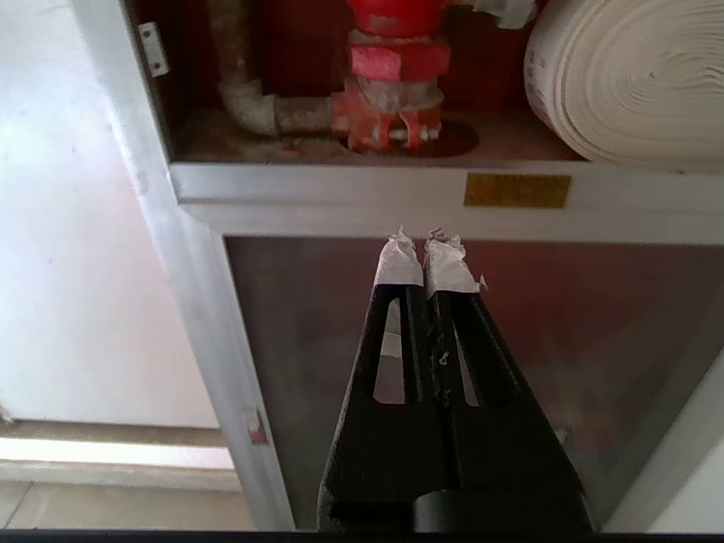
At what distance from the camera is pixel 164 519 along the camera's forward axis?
1159mm

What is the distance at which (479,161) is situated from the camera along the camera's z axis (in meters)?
0.427

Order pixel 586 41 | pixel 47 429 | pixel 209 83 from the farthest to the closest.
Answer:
1. pixel 47 429
2. pixel 209 83
3. pixel 586 41

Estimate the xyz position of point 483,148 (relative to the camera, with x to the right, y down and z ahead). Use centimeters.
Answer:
(12.0, -12.1, 47.4)

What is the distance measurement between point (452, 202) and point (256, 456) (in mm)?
517

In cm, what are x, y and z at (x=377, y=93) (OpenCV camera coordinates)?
(1.4, -15.8, 43.4)

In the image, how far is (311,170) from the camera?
43.2 cm

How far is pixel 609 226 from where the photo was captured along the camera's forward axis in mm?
440

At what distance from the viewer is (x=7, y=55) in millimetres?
609

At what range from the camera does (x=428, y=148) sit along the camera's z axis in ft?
1.536

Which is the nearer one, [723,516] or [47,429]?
[723,516]

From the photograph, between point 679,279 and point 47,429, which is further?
point 47,429

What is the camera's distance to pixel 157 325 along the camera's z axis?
898mm

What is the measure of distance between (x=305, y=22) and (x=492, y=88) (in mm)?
208

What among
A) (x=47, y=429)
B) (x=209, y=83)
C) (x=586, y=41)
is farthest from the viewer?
(x=47, y=429)

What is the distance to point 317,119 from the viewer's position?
0.479 meters

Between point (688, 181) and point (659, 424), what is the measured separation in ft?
1.272

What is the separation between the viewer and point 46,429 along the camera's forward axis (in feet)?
3.697

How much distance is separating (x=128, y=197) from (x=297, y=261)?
1.229ft

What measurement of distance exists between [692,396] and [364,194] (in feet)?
1.626

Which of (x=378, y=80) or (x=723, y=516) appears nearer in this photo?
(x=378, y=80)

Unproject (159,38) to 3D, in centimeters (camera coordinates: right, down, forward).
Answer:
(-17.0, -19.7, 41.6)

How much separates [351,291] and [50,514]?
1119mm
